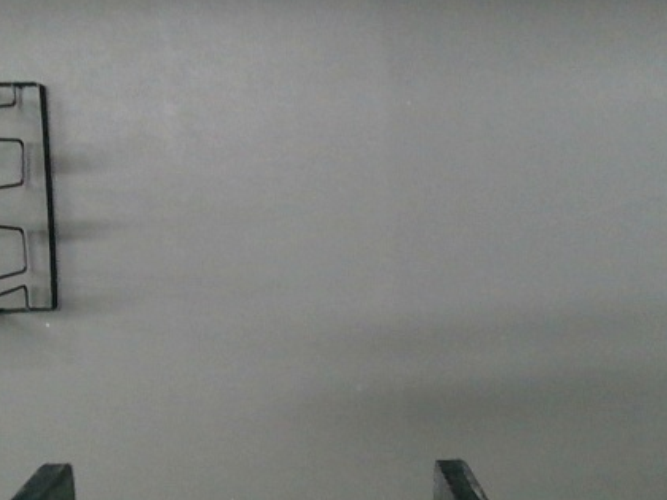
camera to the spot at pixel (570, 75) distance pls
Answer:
About 61.3cm
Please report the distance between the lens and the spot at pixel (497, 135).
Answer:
About 61.6cm
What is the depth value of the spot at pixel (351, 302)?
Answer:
About 62.7cm
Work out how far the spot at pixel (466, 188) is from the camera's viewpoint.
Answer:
About 62.0cm
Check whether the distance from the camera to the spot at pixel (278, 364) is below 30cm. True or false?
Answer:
False
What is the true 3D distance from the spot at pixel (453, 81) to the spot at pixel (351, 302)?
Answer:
About 23.7cm
